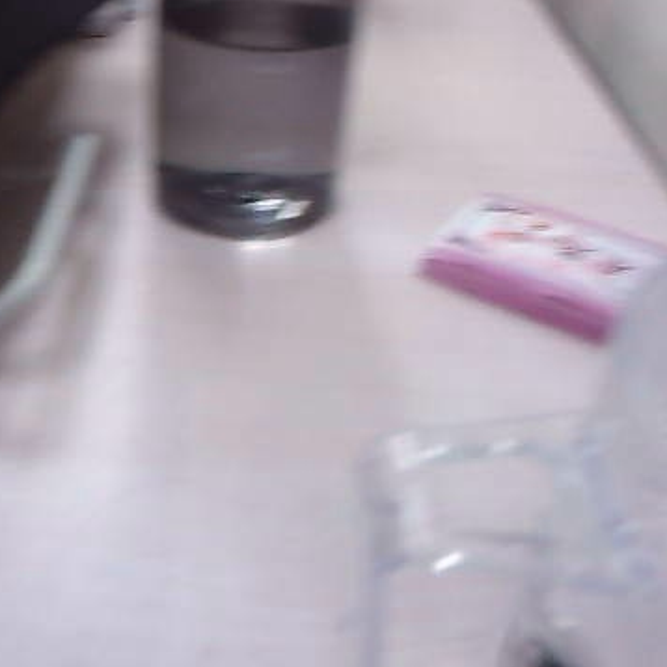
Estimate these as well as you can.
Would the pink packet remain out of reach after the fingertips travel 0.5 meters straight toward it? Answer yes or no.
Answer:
No
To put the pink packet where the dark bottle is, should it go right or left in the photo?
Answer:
Left
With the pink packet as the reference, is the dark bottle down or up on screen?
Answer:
Up
